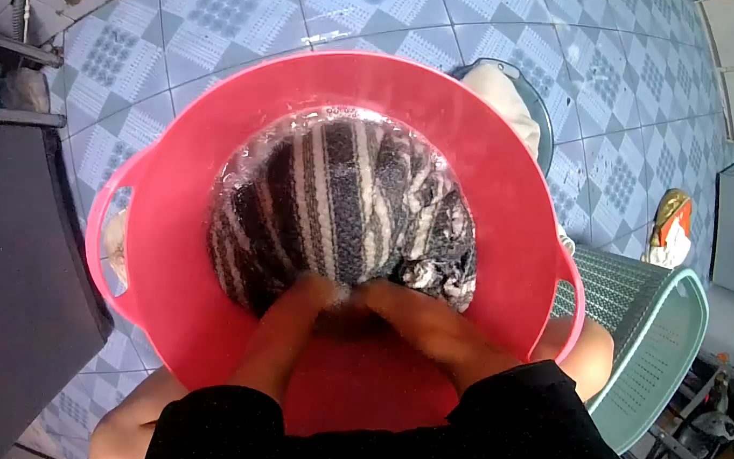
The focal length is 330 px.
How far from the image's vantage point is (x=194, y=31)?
0.517m

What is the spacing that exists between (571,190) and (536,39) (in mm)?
372

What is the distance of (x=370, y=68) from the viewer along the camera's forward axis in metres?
0.529

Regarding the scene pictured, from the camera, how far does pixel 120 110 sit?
52.7 cm

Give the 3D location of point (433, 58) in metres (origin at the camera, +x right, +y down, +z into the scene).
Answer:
(0.136, -0.340, 0.595)

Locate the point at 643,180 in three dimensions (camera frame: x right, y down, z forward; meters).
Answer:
(0.850, -0.138, 0.742)

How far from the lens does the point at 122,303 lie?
0.248 metres

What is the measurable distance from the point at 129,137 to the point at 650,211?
1419 mm

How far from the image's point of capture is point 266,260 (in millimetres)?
441

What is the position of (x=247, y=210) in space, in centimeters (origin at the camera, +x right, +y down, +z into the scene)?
(-15.9, -2.5, 42.4)

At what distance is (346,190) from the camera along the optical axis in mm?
409

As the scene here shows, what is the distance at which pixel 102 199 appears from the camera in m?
0.208

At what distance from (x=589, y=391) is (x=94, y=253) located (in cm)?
53.1

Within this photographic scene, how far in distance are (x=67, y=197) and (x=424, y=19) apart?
87.0cm

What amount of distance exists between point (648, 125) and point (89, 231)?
1255 millimetres

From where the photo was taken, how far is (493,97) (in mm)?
458

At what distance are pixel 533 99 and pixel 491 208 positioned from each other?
0.273 metres

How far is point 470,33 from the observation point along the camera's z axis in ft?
1.946
